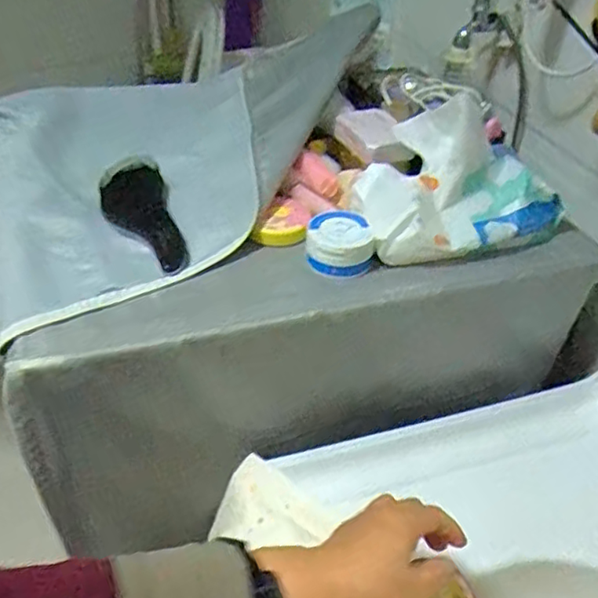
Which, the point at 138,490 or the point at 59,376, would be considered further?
the point at 138,490

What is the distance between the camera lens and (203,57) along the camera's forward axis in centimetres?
160.9

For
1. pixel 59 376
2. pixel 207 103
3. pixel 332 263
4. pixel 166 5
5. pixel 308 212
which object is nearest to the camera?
pixel 59 376

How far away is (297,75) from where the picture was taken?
32.43 inches

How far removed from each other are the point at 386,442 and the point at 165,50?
176.0cm

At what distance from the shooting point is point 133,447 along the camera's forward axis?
0.611 metres

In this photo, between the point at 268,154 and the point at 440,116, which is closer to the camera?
the point at 440,116

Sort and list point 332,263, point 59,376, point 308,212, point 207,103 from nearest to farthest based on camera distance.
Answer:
point 59,376 → point 332,263 → point 308,212 → point 207,103

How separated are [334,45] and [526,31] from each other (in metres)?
0.255

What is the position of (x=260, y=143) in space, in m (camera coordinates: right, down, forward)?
(-0.044, -0.181, 0.704)

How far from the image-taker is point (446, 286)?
0.598 m

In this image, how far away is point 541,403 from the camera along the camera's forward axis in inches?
26.05

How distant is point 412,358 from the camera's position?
2.106ft

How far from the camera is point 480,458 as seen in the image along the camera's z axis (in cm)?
61.7

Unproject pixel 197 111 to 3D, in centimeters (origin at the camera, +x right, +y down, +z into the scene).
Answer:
(-15.0, -27.6, 89.6)

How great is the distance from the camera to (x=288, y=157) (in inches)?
27.32

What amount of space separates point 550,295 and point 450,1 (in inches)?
31.82

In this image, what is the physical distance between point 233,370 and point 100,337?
0.419 feet

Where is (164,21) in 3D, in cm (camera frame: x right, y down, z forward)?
(-41.9, -86.4, 189.2)

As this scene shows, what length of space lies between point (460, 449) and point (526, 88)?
19.24 inches

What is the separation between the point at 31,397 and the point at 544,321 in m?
0.521

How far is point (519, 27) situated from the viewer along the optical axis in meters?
0.766

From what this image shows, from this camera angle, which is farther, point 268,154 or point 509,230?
point 268,154
